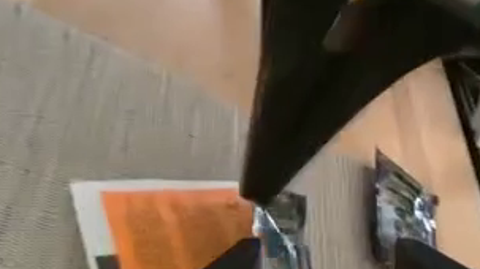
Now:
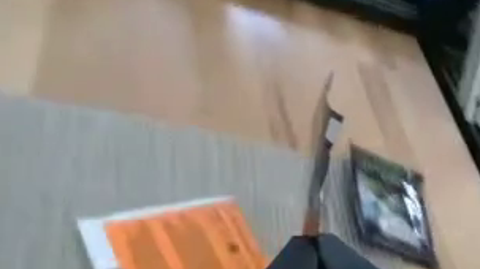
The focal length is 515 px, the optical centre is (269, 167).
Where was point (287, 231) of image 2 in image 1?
[303, 237]
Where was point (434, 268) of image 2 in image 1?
out of view
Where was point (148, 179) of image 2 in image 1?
[159, 144]
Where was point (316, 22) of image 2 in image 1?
hidden
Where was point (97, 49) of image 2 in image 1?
out of view
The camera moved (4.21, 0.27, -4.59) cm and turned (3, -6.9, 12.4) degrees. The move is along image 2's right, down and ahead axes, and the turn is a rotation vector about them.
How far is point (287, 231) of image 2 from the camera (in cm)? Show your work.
Match in image 1: (303, 237)
Lens distortion: small
Corrected for the turn = (303, 237) rotated by (-3, 6.9, -12.4) degrees = (384, 250)
Parallax in x = 384 − 287 = 97 px
Pixels from centre = 384 − 269 = 115 px
Depth = (focal length × move right − pixels from centre × move ahead) ÷ parallax = (515 × 4.21 − 115 × (-4.59)) ÷ 97 = (2168.15 − (-527.85)) ÷ 97 = 2696 ÷ 97 = 27.8 cm
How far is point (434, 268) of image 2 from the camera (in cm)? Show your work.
Match in image 1: out of view, so can't triangulate
Depth ≈ 30.8 cm
